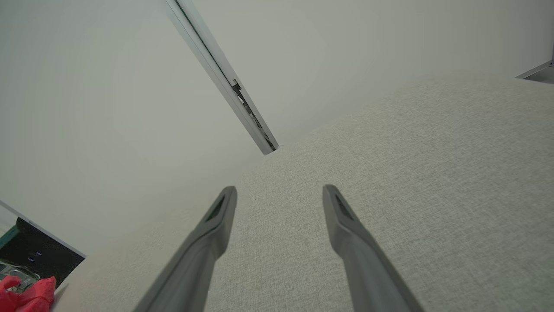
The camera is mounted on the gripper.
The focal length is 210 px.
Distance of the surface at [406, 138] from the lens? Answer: roughly 0.270 metres
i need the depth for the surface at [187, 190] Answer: roughly 0.818 metres
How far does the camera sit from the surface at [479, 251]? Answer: roughly 0.146 metres
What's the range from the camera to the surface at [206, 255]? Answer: roughly 0.072 metres
